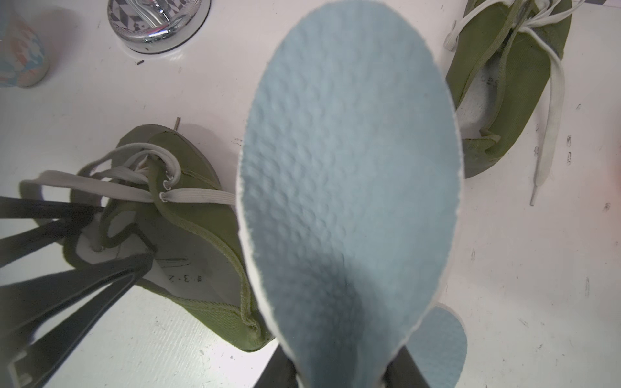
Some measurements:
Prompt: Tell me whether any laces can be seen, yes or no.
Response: Yes, laces are visible.

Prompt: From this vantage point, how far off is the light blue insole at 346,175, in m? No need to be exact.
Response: 0.06

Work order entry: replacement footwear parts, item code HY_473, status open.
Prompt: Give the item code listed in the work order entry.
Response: HY_473

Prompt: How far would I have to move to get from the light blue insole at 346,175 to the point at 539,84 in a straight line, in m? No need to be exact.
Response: 0.29

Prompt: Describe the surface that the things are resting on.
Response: They are on a white surface with some scuffs and dark marks.

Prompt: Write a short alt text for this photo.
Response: A light blue textured insole is seen up close in front of a pair of olive green shoes.

